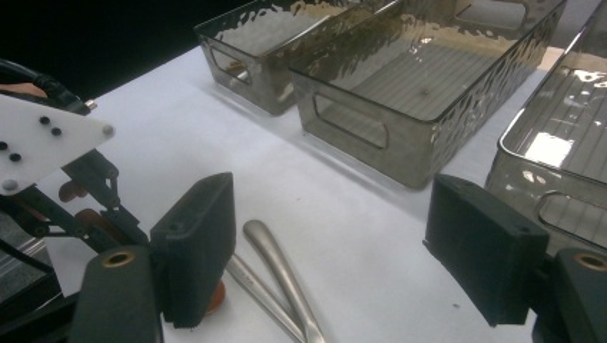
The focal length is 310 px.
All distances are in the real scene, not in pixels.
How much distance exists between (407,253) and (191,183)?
8.58 inches

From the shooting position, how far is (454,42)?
0.41 metres

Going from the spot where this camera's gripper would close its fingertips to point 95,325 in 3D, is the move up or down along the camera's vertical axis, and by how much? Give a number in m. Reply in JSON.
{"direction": "down", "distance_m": 0.017}

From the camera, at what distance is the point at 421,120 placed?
21.4 centimetres

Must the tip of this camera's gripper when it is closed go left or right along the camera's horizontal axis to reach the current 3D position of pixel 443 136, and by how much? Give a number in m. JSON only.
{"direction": "right", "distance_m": 0.098}

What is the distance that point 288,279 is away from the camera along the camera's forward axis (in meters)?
0.23

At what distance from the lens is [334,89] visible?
0.850ft

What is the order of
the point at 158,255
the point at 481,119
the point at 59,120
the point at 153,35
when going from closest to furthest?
the point at 158,255
the point at 59,120
the point at 481,119
the point at 153,35

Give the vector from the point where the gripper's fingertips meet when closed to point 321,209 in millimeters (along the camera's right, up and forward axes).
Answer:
(7, -24, 159)

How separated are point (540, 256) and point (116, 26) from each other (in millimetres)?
683

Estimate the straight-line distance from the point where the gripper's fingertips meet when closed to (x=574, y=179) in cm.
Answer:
14.7

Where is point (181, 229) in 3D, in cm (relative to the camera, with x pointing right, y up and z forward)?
(-2.7, -1.3, 6.9)

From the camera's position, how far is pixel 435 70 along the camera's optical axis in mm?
382

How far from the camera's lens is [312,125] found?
1.065 feet

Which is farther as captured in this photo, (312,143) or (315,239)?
(312,143)

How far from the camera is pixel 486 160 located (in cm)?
27.8

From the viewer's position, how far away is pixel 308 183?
11.57 inches

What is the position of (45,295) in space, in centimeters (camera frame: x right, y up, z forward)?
(-33.0, -15.7, 39.6)

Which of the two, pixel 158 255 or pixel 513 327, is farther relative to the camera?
pixel 513 327

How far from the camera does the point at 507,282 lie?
0.224ft

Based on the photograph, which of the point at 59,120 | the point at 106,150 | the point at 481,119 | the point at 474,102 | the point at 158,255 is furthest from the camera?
the point at 106,150

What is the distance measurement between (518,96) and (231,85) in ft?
1.11

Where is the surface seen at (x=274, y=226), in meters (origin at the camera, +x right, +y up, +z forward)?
(-0.024, -0.046, 0.267)

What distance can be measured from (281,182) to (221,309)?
0.12 m

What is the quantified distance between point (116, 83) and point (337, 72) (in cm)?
47.4

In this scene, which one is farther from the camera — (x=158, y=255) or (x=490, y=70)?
(x=490, y=70)
